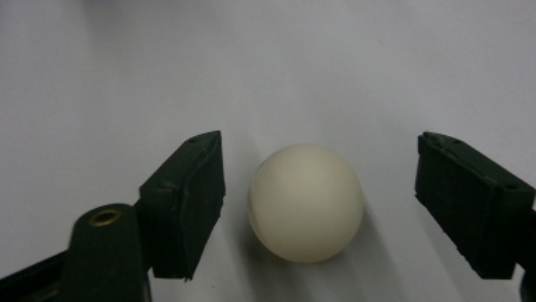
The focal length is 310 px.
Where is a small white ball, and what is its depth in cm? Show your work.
Position in the image: (305, 194)
Edges: (305, 145), (305, 261)
Span in pixels = 261 - 145 = 116 px
Real span ≈ 3.7 cm
Depth = focal length · real span / span in pixels = 310 · 3.7 / 116 = 9.9 cm
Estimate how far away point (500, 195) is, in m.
0.066
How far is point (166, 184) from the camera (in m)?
0.065
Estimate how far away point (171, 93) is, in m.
0.147
